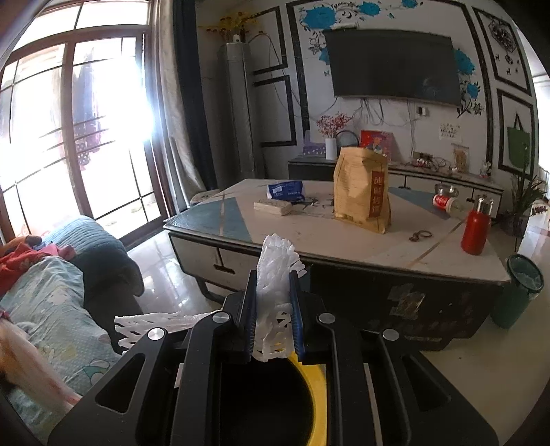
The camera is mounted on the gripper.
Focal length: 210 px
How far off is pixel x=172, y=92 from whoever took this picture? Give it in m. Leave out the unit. 1.413
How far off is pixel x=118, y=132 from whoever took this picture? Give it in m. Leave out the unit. 1.379
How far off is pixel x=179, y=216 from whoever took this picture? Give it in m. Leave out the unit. 0.908
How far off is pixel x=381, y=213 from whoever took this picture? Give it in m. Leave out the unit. 0.587
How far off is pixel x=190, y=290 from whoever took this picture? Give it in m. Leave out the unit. 1.095
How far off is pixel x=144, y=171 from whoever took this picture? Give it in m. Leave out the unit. 1.716
